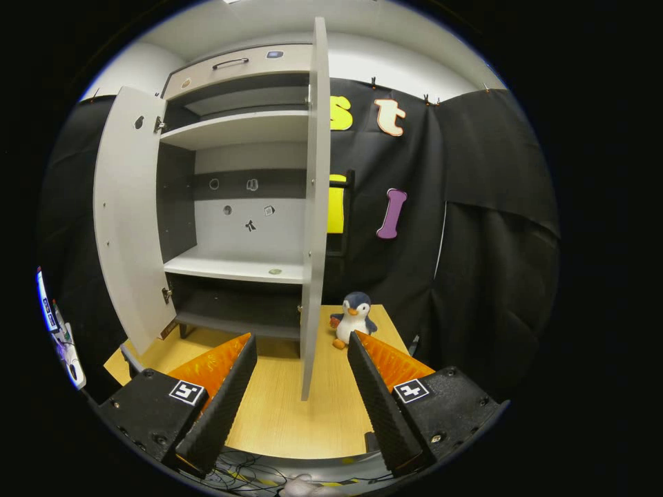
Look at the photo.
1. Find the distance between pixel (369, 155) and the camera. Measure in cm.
The camera is 94.7 cm from pixel (369, 155).
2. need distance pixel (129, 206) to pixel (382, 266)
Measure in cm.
Looks like 115.2 cm.
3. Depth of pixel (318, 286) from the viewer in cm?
I'd say 26.9 cm.
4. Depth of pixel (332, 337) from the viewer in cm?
It's roughly 77.5 cm from the lens.
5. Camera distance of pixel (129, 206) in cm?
Close to 37.8 cm.
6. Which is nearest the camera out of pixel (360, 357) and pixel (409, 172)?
Pixel (360, 357).
